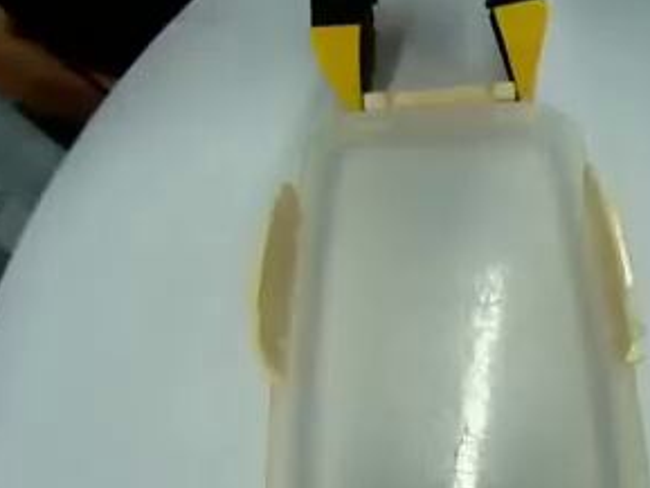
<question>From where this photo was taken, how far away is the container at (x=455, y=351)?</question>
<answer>about 13.5 cm</answer>
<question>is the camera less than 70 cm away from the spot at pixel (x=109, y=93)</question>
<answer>yes</answer>
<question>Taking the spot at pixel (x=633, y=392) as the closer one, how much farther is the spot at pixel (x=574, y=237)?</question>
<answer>about 3.3 cm</answer>
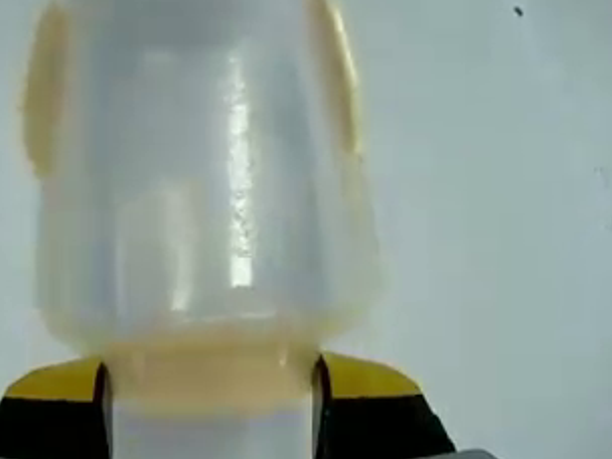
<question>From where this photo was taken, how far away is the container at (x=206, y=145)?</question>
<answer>about 19.6 cm</answer>
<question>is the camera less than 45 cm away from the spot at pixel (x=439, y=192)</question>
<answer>yes</answer>
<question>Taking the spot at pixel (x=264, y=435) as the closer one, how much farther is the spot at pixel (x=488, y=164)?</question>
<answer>about 7.6 cm</answer>
